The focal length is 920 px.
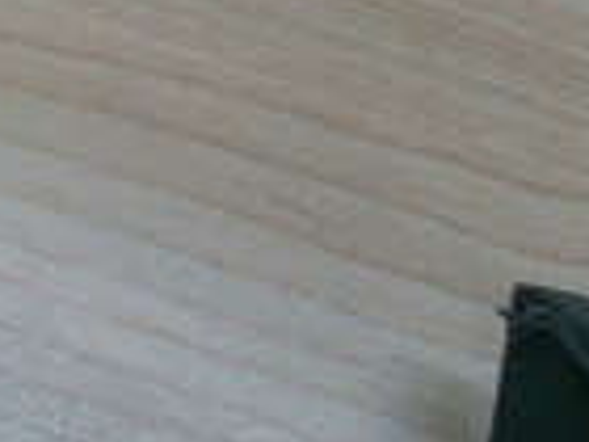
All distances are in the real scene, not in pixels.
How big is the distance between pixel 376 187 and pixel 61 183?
42 millimetres

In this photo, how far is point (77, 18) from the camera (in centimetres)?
13.4

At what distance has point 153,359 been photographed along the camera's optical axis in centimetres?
11.1

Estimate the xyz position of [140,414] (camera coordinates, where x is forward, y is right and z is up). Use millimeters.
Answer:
(108, -18, -23)

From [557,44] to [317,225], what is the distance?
4.7 centimetres

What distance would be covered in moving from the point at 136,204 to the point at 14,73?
2.8 cm

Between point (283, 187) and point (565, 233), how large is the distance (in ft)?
0.121

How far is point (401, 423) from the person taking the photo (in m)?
0.113

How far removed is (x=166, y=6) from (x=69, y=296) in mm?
49

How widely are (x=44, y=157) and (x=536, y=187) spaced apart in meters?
0.066

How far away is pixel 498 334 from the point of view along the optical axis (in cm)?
12.1

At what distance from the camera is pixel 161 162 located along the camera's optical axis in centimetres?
12.4

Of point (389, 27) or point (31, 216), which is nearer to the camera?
point (31, 216)

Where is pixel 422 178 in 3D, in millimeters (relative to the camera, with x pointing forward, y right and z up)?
(129, 16, 5)

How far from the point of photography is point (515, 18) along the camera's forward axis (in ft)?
0.477

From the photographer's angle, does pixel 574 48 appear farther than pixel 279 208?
Yes

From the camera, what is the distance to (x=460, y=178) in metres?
0.130

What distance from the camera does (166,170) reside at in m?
0.124

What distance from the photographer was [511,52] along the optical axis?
0.466ft

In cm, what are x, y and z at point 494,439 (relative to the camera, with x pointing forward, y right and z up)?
(10.8, 2.2, -2.5)
